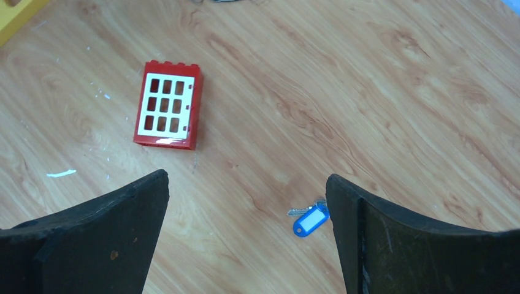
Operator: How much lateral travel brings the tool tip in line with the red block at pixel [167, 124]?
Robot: Left 96mm
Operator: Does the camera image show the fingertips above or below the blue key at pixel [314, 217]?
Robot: Above
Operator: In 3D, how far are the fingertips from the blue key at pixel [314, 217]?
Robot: 196mm
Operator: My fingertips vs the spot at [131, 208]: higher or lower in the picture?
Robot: Higher
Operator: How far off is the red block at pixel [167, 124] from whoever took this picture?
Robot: 294mm
